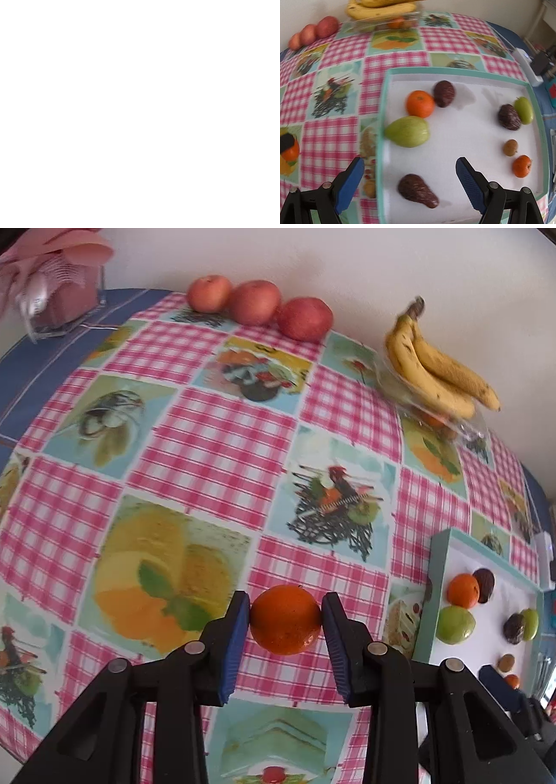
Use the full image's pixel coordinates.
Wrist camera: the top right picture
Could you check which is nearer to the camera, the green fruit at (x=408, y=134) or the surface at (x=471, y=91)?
green fruit at (x=408, y=134)

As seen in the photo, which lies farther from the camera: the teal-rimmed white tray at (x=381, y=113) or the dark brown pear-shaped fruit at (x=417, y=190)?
teal-rimmed white tray

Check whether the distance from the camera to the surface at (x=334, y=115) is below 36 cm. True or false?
true

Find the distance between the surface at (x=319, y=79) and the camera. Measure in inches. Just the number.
8.2

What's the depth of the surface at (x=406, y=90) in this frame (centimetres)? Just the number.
19.8

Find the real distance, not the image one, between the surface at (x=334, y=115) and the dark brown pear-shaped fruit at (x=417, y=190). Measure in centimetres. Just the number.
16.8

